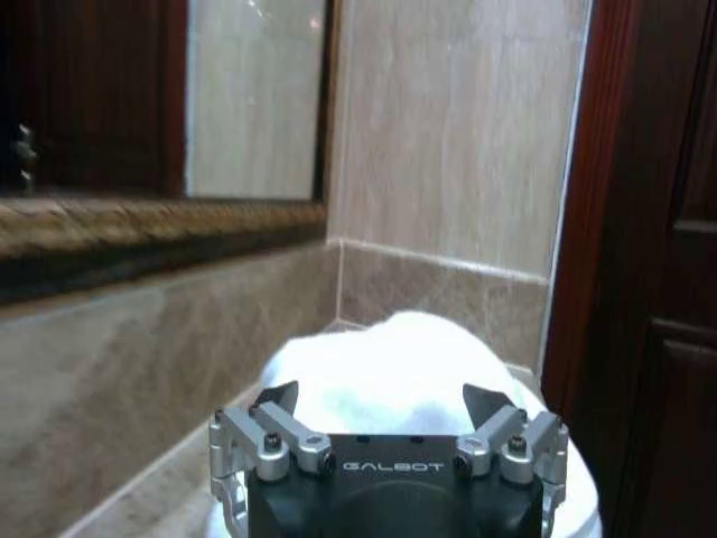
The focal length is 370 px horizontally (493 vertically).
What's the range from the camera to point column 169, row 122, in inches?
Answer:
~29.8in.
What's the range from the camera to point column 298, row 79, in inches?
Answer:
~26.7in.
What's the range from the camera to point column 402, row 215, in inches?
Answer:
~25.1in.
What's the range from the camera to point column 674, row 398, in inches?
Answer:
~24.2in.
